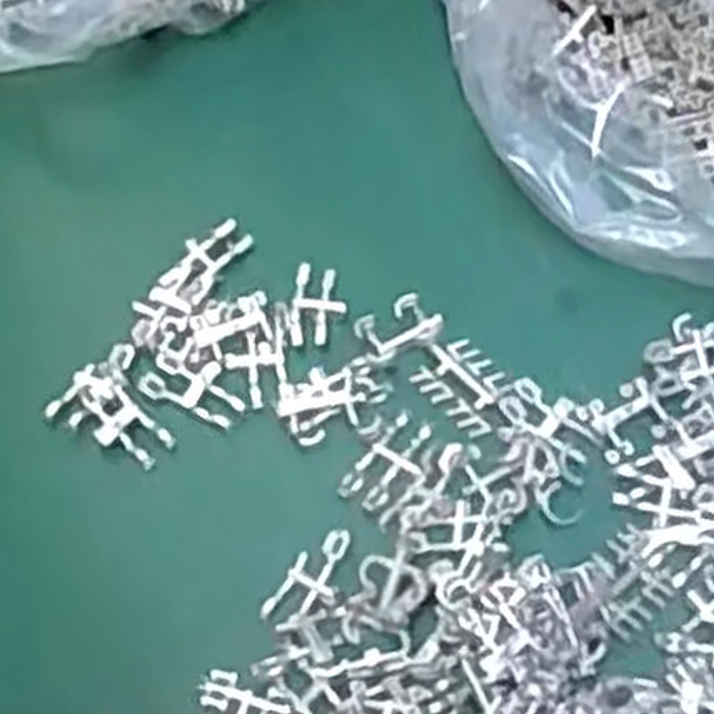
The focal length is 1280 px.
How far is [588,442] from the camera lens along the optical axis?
1.271 feet

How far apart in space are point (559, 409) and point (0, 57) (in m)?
0.221

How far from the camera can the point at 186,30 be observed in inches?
19.19

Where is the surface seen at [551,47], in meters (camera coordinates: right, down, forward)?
(0.068, -0.108, 0.451)

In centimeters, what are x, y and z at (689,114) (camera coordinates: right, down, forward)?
(11.7, -8.5, 44.6)

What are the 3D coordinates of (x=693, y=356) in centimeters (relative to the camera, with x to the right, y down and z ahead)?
(10.6, 0.0, 39.8)

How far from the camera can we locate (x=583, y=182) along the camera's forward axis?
422mm

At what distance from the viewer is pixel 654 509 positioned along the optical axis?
1.225 ft

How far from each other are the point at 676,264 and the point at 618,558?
96mm

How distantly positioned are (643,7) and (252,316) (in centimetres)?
18.4

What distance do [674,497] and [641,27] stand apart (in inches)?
7.11

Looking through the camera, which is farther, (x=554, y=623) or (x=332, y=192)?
(x=332, y=192)

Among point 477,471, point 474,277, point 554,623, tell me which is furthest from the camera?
point 474,277

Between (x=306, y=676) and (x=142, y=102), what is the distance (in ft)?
0.760

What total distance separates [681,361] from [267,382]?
0.429 feet

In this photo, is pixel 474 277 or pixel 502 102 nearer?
pixel 502 102

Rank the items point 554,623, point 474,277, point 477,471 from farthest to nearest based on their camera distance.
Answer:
point 474,277 > point 477,471 > point 554,623

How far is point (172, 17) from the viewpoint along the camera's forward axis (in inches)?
19.07

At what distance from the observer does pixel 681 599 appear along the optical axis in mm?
359

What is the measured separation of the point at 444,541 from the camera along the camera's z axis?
0.374m

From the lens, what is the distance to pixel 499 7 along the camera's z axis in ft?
1.310

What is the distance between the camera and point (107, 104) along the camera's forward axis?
0.482 m
